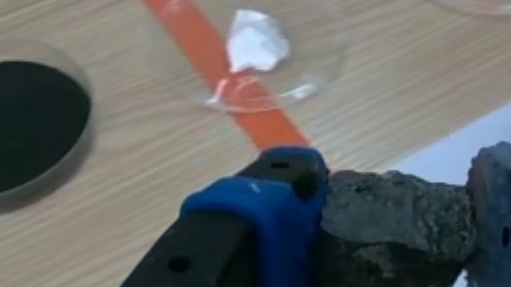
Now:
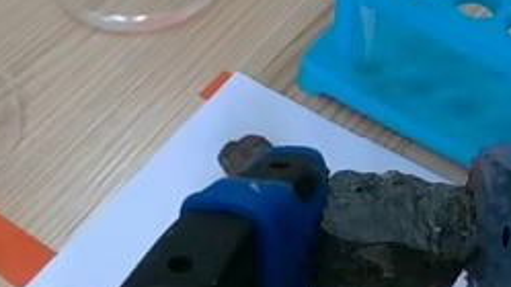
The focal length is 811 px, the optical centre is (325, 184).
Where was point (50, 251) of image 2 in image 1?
hidden
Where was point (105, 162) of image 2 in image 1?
[410, 121]
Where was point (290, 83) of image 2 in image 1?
out of view
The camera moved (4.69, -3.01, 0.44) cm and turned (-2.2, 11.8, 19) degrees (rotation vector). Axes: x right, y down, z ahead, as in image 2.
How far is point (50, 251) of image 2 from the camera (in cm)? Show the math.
Match in image 1: hidden, so can't triangulate
Depth ≈ 32.1 cm
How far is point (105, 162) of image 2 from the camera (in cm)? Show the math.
Match in image 1: (410, 121)
Lens distortion: small
Corrected for the turn = (410, 121) rotated by (2.2, -11.8, -19) degrees = (215, 93)
Shift in x = 215 − 105 = 110 px
Pixels from centre = 215 − 325 = -110 px
Depth = (focal length × move right − pixels from centre × move ahead) / shift = (811 × 4.69 − (-110) × 0.44) / 110 = (3803.59 − (-48.4)) / 110 = 3851.99 / 110 = 35.0 cm
